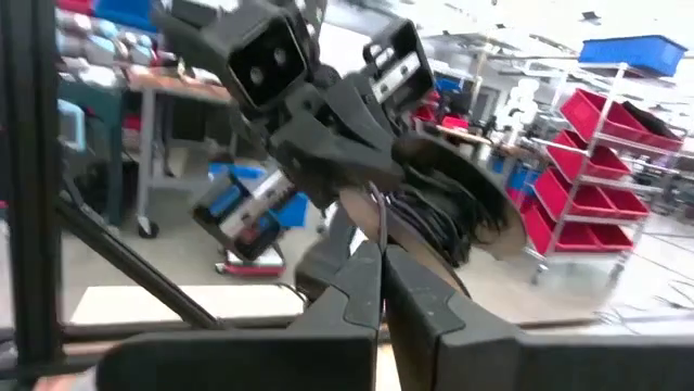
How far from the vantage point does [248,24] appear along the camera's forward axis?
0.19m

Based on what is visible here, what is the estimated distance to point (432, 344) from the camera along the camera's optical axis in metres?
0.06

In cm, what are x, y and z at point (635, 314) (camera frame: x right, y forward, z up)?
(223.8, 270.2, -90.9)

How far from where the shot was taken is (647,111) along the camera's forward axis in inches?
107.57

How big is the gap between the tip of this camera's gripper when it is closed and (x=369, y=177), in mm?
71

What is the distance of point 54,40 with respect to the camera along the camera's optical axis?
0.33 meters

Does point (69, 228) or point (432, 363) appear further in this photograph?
point (69, 228)

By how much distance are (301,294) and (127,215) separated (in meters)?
2.25

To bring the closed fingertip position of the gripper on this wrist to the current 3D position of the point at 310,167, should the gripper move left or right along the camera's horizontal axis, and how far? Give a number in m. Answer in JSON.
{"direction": "left", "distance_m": 0.032}

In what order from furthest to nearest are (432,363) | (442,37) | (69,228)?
(442,37)
(69,228)
(432,363)

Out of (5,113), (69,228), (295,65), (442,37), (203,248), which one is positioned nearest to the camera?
(295,65)

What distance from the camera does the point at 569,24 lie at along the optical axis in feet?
13.29

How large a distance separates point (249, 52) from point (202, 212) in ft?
0.30

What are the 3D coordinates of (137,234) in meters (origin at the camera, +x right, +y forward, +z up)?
(-1.334, 2.194, -0.229)

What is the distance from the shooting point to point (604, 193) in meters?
2.98

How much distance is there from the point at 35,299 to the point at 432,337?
19.61 inches

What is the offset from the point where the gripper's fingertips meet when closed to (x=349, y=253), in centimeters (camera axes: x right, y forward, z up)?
(-0.9, 41.9, -6.6)

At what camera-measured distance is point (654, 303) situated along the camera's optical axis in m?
2.97

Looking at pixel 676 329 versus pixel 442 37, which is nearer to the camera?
pixel 676 329

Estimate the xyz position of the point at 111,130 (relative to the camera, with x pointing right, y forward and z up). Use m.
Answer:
(-1.312, 1.918, 0.368)

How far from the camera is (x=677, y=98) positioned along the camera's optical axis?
3.02m

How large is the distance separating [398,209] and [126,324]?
1.692 feet

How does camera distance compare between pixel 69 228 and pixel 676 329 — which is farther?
pixel 676 329

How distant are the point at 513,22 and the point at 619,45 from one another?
232.0 cm

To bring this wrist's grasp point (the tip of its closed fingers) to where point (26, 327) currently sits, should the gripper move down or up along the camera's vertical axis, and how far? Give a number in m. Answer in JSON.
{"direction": "down", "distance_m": 0.129}

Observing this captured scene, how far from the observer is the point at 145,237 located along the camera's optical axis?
85.78 inches

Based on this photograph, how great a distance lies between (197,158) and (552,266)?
3348mm
